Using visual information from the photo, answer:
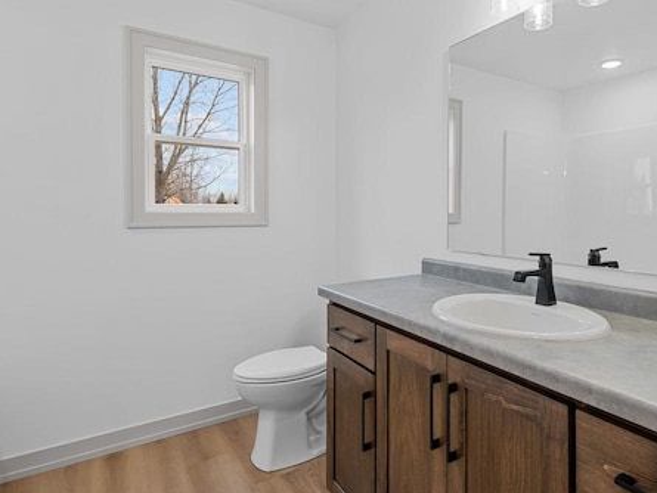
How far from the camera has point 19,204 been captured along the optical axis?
7.18 ft

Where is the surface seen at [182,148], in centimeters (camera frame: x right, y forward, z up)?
(-84, 263, 58)

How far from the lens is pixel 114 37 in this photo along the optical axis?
231 cm

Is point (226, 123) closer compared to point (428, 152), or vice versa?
point (428, 152)

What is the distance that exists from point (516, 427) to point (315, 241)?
6.92 ft

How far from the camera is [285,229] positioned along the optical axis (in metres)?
2.82

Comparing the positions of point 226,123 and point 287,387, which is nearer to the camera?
point 287,387

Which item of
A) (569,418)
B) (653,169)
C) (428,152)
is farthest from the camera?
(428,152)

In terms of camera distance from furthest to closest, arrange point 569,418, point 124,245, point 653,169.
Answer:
point 124,245 > point 653,169 > point 569,418

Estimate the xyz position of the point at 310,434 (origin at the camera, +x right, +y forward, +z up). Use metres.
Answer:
(-0.08, 2.32, -0.96)

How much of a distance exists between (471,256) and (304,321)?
1.41 m

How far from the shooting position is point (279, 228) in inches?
110

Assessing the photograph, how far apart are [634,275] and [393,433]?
88cm

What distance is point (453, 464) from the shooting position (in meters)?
1.11

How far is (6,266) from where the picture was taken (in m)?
2.18

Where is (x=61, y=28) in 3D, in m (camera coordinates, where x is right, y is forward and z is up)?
(-1.28, 2.20, 1.06)

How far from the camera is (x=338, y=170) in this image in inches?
114

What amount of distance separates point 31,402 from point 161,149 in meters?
1.39

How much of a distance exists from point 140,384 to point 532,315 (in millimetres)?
2071

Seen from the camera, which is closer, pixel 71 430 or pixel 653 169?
pixel 653 169

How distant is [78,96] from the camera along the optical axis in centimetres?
226

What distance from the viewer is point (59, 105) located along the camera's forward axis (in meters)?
2.23

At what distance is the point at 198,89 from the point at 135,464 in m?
2.04
